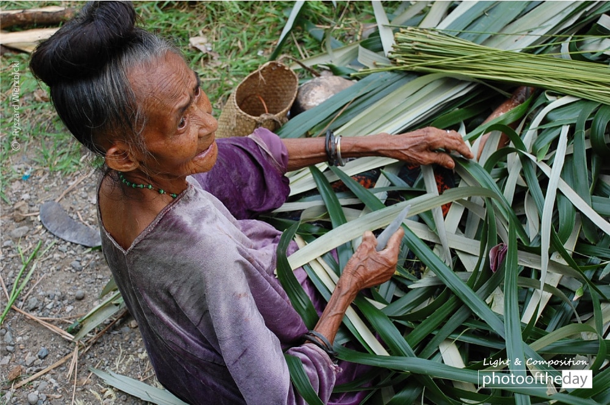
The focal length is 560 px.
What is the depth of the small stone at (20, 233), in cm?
261.7
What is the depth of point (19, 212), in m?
2.707
